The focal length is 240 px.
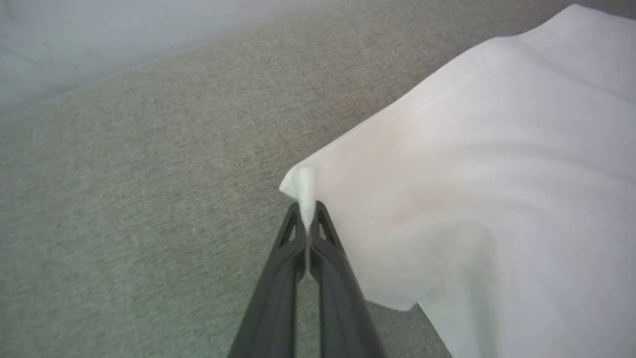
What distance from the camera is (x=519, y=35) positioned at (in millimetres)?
187

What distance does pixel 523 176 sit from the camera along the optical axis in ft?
0.45

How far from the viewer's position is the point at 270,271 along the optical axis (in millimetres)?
69

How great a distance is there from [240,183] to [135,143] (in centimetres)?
7.2

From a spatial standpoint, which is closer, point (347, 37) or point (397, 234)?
point (397, 234)

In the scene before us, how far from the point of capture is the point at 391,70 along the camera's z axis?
0.17m

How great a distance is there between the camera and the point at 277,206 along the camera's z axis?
0.447 ft

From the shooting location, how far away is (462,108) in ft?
0.51

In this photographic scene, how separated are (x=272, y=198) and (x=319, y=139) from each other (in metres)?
0.05

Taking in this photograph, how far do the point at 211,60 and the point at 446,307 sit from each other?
0.682 feet

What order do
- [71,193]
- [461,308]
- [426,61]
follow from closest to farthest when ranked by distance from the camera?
[461,308]
[71,193]
[426,61]

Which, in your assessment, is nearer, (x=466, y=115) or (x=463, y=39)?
(x=466, y=115)

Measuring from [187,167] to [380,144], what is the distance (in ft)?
0.37

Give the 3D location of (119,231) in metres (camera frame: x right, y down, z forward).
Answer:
(-0.105, 0.033, 0.130)

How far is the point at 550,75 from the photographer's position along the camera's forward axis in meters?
0.17

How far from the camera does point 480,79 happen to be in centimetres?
16.4

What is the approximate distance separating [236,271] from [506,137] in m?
0.17

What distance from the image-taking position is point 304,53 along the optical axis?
17.9 centimetres

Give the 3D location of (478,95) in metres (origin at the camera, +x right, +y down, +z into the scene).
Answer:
(0.107, -0.050, 0.159)

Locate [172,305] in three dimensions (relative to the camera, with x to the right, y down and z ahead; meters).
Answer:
(-0.070, 0.065, 0.118)

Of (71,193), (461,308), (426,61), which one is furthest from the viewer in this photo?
(426,61)

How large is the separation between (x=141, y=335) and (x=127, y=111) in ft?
0.44

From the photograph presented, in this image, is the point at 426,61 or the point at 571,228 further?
the point at 426,61
